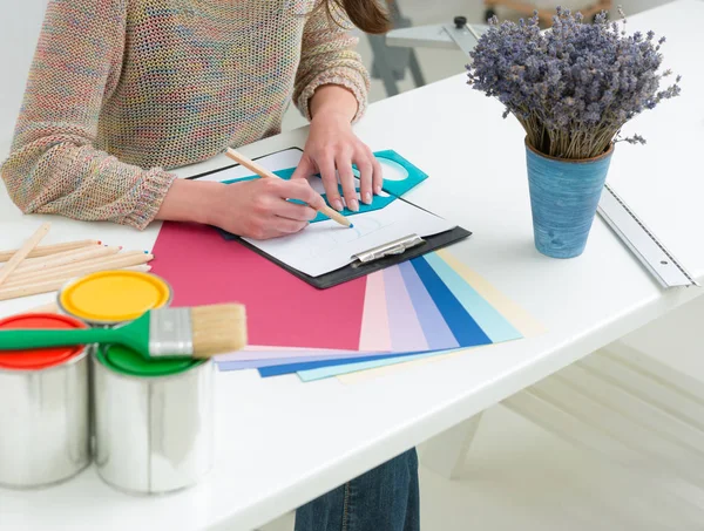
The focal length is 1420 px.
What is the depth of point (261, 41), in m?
1.930
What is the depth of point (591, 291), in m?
1.630
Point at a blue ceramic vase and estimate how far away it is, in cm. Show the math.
Location: (564, 199)
Edges: (556, 257), (569, 160)
Span in pixels = √((569 − 556)² + (257 − 160)²) = 98 px
Actual span ≈ 11.5 cm
Distance = focal length × actual span ÷ span in pixels = 1420 × 11.5 ÷ 98 = 166.6 cm
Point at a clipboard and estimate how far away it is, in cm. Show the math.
Location: (365, 256)
Edges: (227, 239), (471, 235)
Span in pixels = √((471 − 227)² + (239 − 235)²) = 244 px
Actual span ≈ 28.7 cm
Distance = focal length × actual span ÷ span in pixels = 1420 × 28.7 ÷ 244 = 167.0 cm
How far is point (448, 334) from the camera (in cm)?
153.4
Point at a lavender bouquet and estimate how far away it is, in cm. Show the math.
Location: (570, 80)
Edges: (467, 66), (676, 94)
Span in pixels = √((676 − 467)² + (94 − 66)²) = 211 px
Actual span ≈ 23.2 cm
Distance = focal length × actual span ÷ span in pixels = 1420 × 23.2 ÷ 211 = 156.1 cm
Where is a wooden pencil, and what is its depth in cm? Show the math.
Location: (275, 176)
Edges: (225, 151), (351, 225)
Span in pixels = √((351 − 225)² + (225 − 151)²) = 146 px
Actual span ≈ 17.5 cm
Distance = focal length × actual span ÷ span in pixels = 1420 × 17.5 ÷ 146 = 170.2 cm
